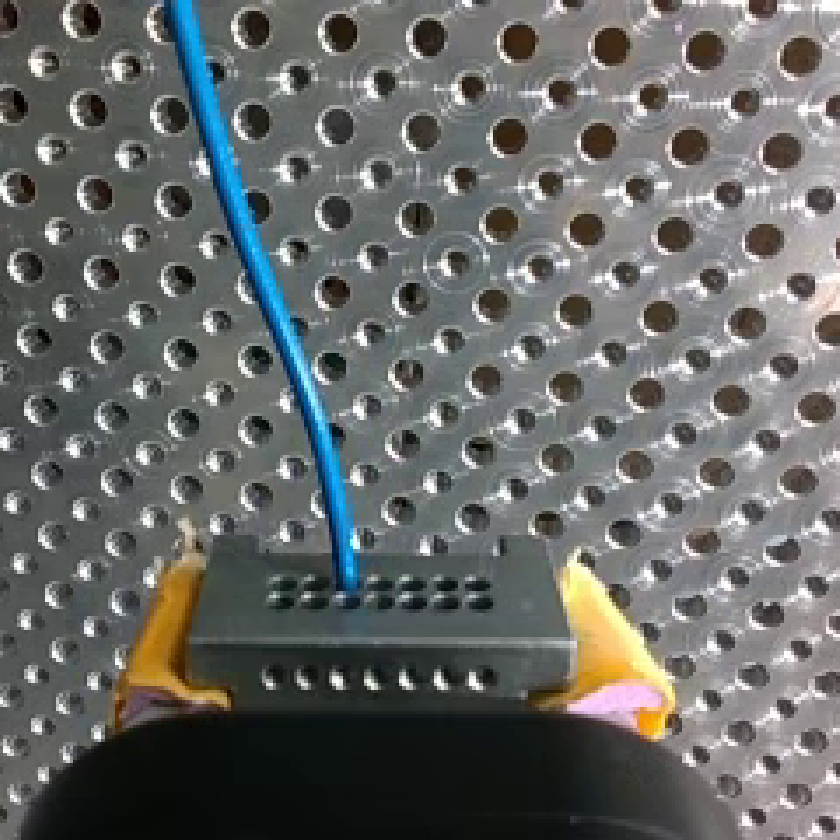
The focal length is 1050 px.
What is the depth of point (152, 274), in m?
0.270
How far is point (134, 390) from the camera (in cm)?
28.4
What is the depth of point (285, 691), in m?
0.114
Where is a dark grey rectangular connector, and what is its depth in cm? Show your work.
Location: (449, 635)
Opposite edges: (194, 621), (565, 621)
Size in the image = 565 − 194 = 371 px
Actual size ≈ 4.0 cm
Depth = focal length × actual size ÷ size in the image = 1050 × 4.0 ÷ 371 = 11.3 cm
